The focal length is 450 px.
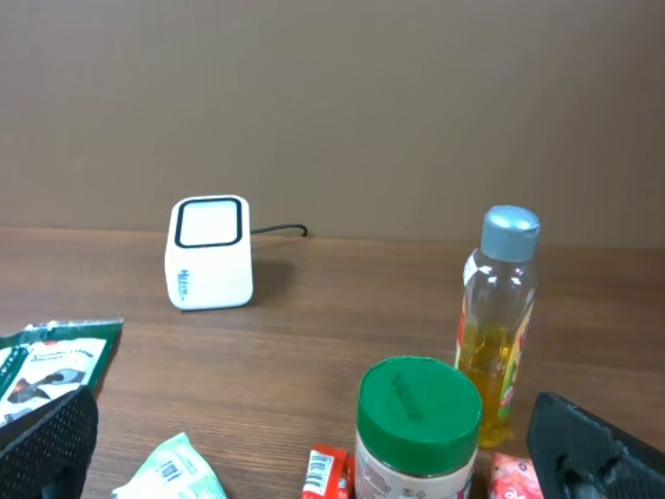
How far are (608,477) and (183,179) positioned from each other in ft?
2.05

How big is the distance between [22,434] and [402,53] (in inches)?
21.30

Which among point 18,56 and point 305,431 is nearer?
point 305,431

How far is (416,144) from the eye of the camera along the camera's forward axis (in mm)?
571

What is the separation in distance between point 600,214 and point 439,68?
0.28 meters

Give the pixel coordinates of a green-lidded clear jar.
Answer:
(417,417)

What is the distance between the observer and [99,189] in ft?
2.12

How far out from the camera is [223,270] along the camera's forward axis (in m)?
0.45

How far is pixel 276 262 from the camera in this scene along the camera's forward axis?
22.09 inches

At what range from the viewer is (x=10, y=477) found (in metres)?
0.07

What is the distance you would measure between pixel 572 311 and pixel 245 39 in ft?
1.56

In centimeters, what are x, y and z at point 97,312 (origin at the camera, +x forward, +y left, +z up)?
(45.4, 24.4, -6.5)

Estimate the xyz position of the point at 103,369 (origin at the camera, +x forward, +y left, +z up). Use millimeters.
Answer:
(376, 197, -103)

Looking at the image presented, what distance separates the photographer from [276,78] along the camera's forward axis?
553 millimetres

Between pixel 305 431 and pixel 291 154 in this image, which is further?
pixel 291 154

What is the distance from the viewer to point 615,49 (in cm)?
50.3

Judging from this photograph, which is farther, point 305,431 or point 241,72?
point 241,72

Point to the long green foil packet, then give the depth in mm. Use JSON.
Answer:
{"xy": [0, 381], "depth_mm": 346}

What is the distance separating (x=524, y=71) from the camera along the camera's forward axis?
0.52 meters

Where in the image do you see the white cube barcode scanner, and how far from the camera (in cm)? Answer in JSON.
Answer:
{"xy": [209, 250], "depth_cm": 45.0}
